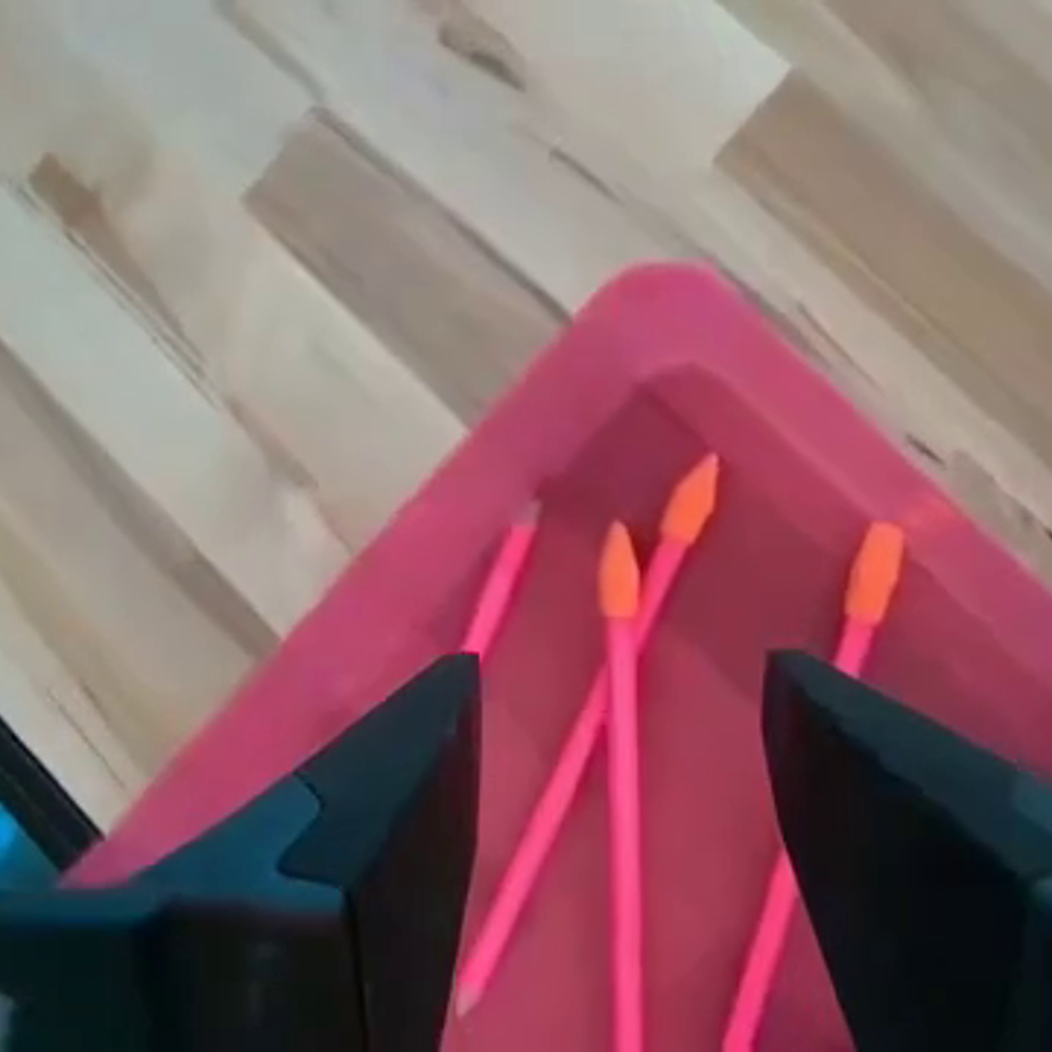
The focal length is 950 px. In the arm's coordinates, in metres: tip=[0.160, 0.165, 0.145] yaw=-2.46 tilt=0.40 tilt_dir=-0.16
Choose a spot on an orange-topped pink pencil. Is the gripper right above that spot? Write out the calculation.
Orange-topped pink pencil: at (620, 582)
Spot straight below the gripper: (738, 558)
Offset right in the image ~ -0.031 m
Offset up in the image ~ -0.007 m
Image right, in the arm's axes = (cos(yaw), sin(yaw)) = (cos(-2.46), sin(-2.46)) = (-0.777, -0.630)
Image up, in the arm's axes = (-sin(yaw), cos(yaw)) = (0.630, -0.777)
Move = offset right * image right + offset up * image up = -0.031 * (-0.777, -0.630) + (-0.007) * (0.630, -0.777) = (0.020, 0.025) m
New position = tip + move = (0.160, 0.165) + (0.020, 0.025) = (0.180, 0.190) m
Length of the move = sqrt(0.020**2 + 0.025**2) = 0.032 m
Lined up (within 0.02 m)? 0.032 >= 0.02, so no
